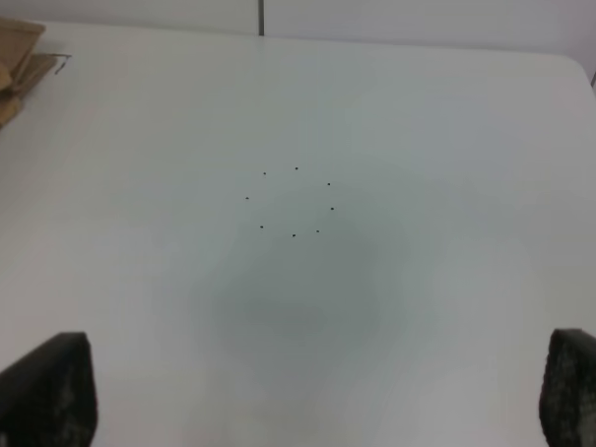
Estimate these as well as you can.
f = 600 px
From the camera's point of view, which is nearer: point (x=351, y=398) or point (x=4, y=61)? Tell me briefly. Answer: point (x=351, y=398)
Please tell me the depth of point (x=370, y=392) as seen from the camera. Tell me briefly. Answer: Roughly 0.408 m.
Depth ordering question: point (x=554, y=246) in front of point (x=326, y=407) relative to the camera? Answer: nope
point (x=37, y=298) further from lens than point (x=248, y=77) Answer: nope
